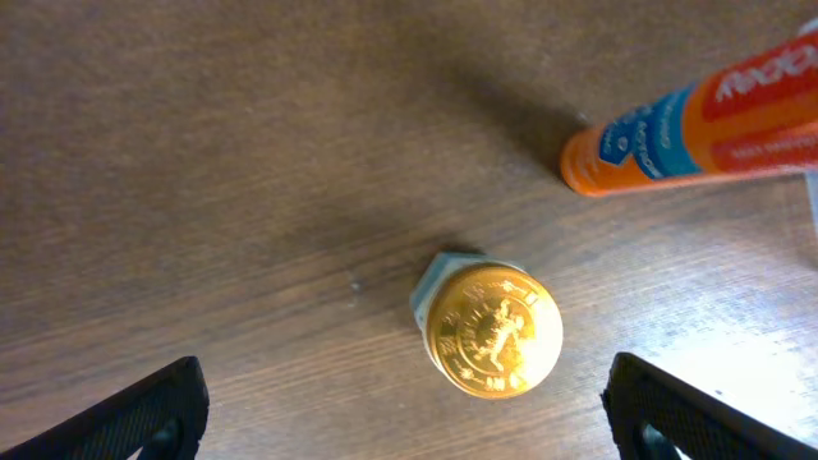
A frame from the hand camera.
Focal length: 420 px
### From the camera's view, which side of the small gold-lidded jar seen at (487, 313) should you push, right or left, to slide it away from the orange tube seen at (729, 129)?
Right

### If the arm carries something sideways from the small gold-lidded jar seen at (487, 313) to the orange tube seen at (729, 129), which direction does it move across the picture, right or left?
Right

